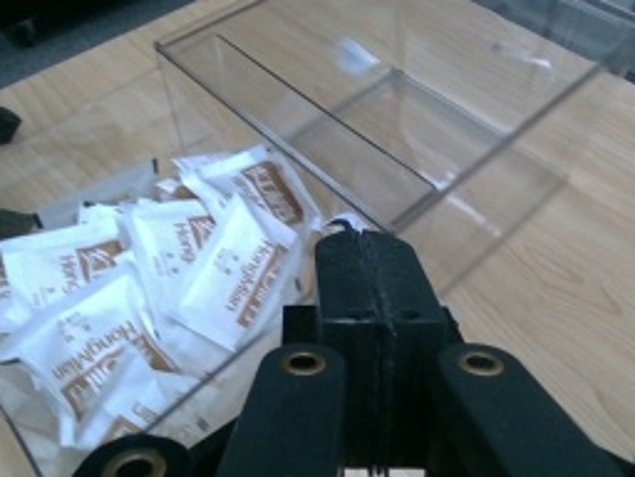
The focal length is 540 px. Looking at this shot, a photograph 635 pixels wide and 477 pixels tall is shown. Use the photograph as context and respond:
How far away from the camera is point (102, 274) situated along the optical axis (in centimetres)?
21.6

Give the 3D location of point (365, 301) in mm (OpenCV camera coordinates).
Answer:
(8, 10, 87)

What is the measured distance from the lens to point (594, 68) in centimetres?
24.3

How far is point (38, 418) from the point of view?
0.196 m

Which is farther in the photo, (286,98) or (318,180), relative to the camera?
(286,98)

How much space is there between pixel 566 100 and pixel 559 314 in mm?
118

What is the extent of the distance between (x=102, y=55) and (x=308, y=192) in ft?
0.942

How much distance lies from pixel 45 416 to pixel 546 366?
232 millimetres

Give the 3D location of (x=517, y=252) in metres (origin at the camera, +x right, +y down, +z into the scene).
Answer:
(0.117, 0.008, 0.318)

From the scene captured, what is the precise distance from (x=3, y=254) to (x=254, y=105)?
132 mm

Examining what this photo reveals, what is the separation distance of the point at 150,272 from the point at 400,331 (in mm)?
177

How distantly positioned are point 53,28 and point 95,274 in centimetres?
146.4

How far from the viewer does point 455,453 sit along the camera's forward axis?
0.228ft

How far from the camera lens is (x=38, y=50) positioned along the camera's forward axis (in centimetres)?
137.6

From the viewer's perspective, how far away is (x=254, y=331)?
8.27 inches

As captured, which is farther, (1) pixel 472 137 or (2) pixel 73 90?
(2) pixel 73 90

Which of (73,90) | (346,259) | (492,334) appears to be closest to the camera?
(346,259)

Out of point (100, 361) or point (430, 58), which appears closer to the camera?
point (100, 361)

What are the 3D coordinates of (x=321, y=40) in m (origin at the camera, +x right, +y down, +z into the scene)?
(0.002, -0.125, 0.342)

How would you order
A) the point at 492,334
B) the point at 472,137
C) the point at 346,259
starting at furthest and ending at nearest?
the point at 472,137 → the point at 492,334 → the point at 346,259

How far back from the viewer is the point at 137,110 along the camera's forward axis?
10.60 inches

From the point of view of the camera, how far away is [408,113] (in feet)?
1.278

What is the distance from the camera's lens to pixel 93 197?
27.4cm
